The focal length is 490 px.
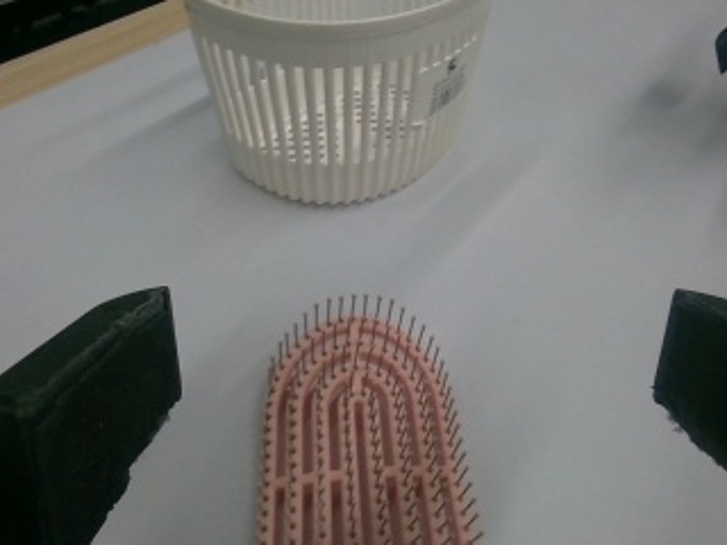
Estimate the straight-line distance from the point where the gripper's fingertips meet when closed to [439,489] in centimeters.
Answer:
9.3

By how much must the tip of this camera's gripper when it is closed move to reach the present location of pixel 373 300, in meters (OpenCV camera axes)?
(-0.007, 0.006, 0.118)

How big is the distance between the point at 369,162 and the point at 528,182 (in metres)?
0.106

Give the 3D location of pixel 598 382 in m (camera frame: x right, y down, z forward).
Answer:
(0.101, 0.048, 0.210)

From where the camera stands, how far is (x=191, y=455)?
0.184m

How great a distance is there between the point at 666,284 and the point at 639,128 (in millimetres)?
140

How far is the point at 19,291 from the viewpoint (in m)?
0.226

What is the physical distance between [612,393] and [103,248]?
0.245m

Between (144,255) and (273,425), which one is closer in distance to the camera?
(273,425)

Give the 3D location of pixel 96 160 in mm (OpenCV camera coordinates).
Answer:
(-154, -65, 286)

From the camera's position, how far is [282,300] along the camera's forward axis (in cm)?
22.9

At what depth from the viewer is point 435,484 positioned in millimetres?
174

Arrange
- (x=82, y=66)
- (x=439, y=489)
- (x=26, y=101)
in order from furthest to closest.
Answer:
(x=82, y=66) > (x=26, y=101) > (x=439, y=489)

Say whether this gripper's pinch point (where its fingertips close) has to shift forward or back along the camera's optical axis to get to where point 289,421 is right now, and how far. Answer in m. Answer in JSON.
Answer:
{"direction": "forward", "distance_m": 0.072}

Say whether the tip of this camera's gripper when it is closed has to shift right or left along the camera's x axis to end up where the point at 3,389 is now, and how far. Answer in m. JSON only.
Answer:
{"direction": "left", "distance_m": 0.054}

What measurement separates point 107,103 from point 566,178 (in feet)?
0.965

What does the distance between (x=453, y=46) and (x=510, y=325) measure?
0.130m

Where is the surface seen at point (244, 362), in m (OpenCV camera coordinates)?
(-0.050, 0.038, 0.209)

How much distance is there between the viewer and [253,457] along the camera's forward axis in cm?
18.5

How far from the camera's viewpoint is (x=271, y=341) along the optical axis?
8.50 inches

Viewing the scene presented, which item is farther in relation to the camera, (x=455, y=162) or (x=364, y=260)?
(x=455, y=162)

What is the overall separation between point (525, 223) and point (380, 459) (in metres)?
0.156

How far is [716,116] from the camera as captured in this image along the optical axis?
0.343 metres

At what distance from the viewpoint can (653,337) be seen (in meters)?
0.225

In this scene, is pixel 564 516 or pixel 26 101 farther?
pixel 26 101

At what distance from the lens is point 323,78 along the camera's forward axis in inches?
8.01

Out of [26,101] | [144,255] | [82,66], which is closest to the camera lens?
[144,255]
